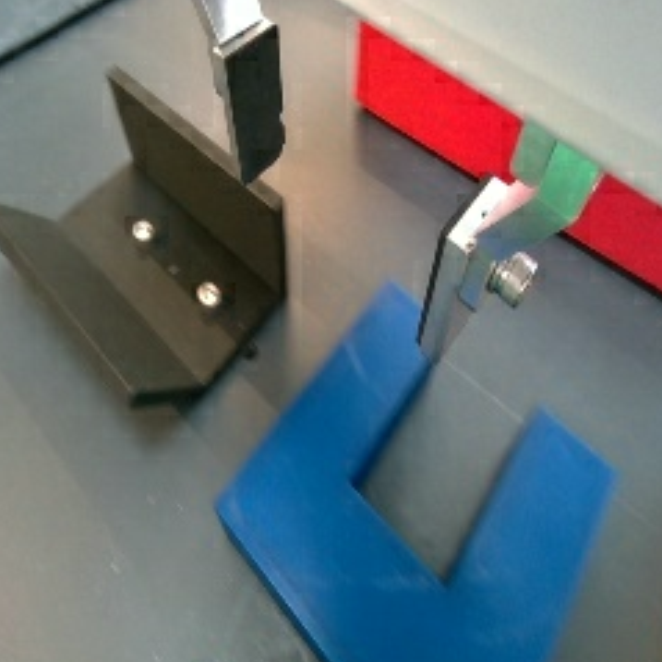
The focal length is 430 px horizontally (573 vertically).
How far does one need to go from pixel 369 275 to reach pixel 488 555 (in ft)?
0.394

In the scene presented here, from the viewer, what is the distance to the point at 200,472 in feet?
0.587

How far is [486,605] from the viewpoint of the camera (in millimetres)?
134

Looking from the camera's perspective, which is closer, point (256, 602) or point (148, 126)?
point (256, 602)

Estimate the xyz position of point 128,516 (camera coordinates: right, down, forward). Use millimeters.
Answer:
(-81, 56, 170)

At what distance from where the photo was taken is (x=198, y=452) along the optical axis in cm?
18.2

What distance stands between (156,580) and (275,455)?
0.060m

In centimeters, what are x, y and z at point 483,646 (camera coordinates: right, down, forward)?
(4.5, 7.0, 12.9)

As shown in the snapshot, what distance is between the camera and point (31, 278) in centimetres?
17.3

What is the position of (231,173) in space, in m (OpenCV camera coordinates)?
(-0.044, -0.052, 0.186)

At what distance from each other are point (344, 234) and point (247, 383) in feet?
0.281

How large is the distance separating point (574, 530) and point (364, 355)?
8.4cm

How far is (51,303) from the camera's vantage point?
0.554 ft

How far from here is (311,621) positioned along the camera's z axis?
0.424 feet

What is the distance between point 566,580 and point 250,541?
0.100m

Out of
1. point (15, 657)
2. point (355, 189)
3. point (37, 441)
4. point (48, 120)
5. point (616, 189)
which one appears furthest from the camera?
point (48, 120)

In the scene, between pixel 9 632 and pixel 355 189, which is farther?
pixel 355 189

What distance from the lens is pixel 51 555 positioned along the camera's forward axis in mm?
162

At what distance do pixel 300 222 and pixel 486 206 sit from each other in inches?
5.78

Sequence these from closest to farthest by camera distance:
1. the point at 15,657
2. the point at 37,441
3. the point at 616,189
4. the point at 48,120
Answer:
the point at 15,657 < the point at 37,441 < the point at 616,189 < the point at 48,120

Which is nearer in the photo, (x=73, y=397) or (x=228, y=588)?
(x=228, y=588)

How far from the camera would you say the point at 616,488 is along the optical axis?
0.183 m

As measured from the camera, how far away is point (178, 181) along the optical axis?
222 millimetres
